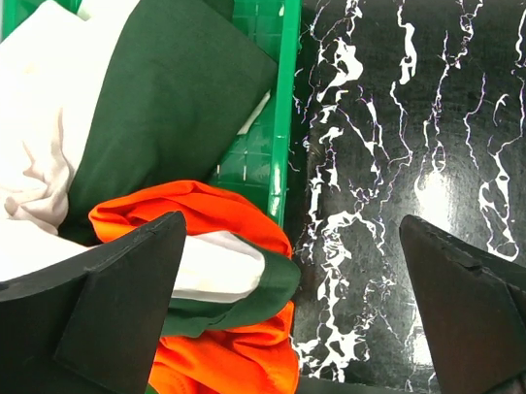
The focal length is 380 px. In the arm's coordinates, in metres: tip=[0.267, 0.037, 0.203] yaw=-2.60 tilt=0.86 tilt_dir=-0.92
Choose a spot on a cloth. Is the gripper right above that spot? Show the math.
Cloth: pixel (186, 78)
Where the gripper would land: (322, 191)
Gap right in the picture: about -0.109 m
Gap up in the picture: about 0.094 m
Picture right, in the arm's axes = (cos(yaw), sin(yaw)) = (cos(-2.60), sin(-2.60)) = (-0.857, -0.516)
Picture up, in the arm's axes = (-sin(yaw), cos(yaw)) = (0.516, -0.857)
Move = gap right * picture right + gap up * picture up = -0.109 * (-0.857, -0.516) + 0.094 * (0.516, -0.857) = (0.142, -0.024) m
Target = tip + move = (0.267, 0.037) + (0.142, -0.024) = (0.409, 0.013) m
Distance to move = sqrt(0.142^2 + (-0.024)^2) = 0.144 m
Lined up (within 0.02 m)? 0.144 >= 0.02, so no
